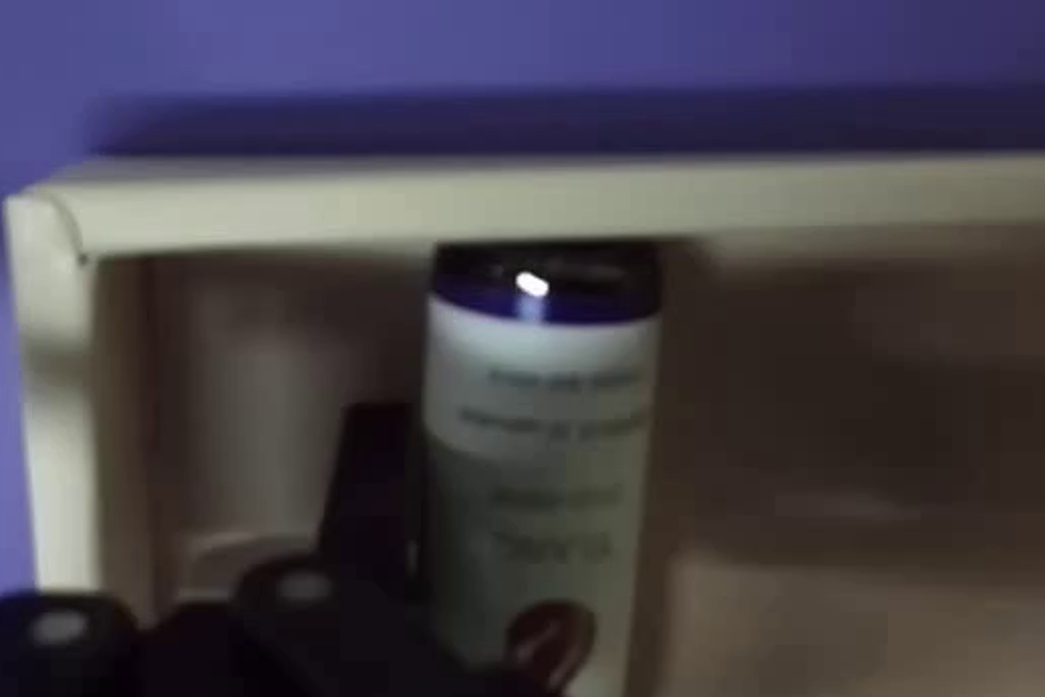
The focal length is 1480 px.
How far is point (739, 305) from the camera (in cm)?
16.7
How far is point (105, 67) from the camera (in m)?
0.162
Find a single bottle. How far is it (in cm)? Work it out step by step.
Position in the image: (542, 446)
Endpoints: (426, 469), (646, 487)
Size in pixels = sqrt((646 - 426)^2 + (487 - 469)^2) = 221 px
Actual size: about 2.2 cm
Depth = focal length * actual size / size in pixels = 1480 * 2.2 / 221 = 14.7 cm
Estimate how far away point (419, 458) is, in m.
0.148
